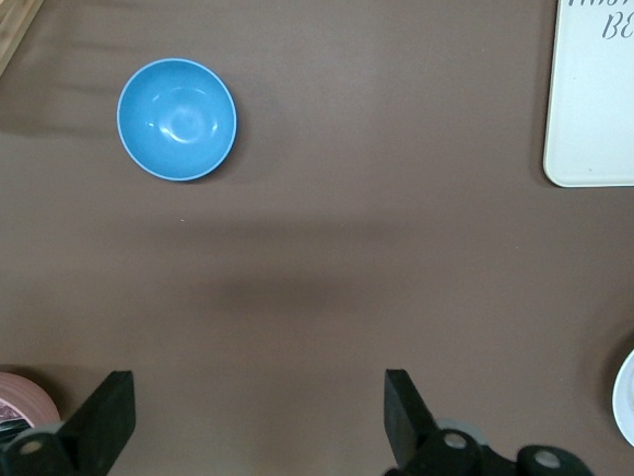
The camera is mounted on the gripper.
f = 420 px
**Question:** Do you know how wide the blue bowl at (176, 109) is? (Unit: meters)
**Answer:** I'd say 0.13 m.

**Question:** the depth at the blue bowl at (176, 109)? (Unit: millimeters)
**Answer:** Approximately 513 mm.

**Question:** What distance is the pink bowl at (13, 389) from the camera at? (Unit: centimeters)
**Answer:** Roughly 54 cm.

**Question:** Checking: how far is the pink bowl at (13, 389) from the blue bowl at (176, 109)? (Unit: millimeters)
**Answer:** Straight line: 413 mm.

